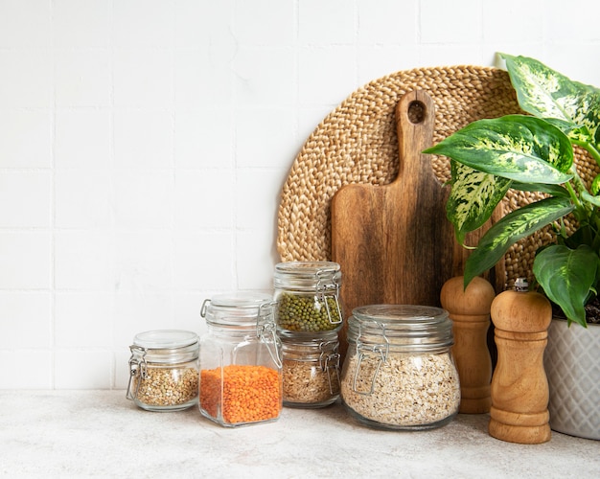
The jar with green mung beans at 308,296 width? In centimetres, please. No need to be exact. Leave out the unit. 8
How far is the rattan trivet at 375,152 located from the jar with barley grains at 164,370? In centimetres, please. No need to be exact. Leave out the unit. 35
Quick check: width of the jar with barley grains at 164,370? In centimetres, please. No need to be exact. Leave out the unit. 7
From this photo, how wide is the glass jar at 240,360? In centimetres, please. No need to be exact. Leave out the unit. 8
